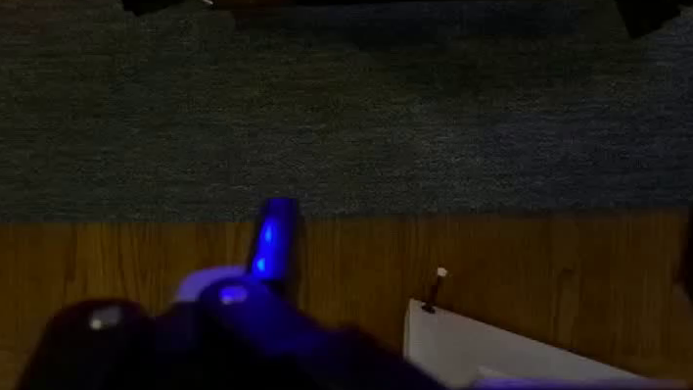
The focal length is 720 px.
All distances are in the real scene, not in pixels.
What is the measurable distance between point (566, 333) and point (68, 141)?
104.8 cm

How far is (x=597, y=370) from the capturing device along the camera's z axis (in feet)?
4.502

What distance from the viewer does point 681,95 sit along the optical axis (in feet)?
4.307

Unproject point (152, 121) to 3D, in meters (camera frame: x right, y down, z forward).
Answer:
(-0.378, -0.143, 1.403)

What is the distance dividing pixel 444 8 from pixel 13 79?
85.1cm

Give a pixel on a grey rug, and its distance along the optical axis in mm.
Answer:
[319,110], 1368 mm

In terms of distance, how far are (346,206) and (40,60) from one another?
66.2 centimetres

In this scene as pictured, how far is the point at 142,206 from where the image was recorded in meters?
1.434

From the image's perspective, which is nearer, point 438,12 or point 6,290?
point 438,12

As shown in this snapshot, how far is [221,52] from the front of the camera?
136.6 centimetres

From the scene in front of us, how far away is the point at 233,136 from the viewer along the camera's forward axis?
1.392 metres

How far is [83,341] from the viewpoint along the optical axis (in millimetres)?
103

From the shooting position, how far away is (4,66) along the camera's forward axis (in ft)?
4.651

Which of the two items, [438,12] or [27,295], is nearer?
[438,12]

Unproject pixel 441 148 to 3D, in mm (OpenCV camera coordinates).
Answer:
(182, -89, 1362)

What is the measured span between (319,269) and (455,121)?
0.392 m

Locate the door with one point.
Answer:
[467,344]

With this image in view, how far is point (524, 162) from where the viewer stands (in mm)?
1355
